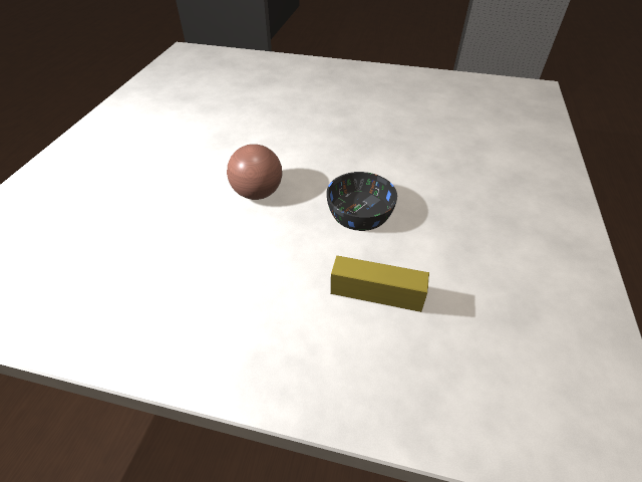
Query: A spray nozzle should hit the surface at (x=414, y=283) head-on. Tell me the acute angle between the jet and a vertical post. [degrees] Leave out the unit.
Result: 1
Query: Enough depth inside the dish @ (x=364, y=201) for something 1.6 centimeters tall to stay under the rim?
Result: yes
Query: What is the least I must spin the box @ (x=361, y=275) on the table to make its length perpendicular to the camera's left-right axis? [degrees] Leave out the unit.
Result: 76
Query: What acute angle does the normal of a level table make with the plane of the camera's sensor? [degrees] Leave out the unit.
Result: 46
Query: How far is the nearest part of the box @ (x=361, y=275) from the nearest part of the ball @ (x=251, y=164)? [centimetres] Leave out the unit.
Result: 13.2
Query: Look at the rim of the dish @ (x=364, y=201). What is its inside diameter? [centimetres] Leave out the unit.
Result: 7.9
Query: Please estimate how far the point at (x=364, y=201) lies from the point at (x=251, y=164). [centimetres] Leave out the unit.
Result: 14.5
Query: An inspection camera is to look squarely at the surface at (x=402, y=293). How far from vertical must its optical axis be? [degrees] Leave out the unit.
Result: 90
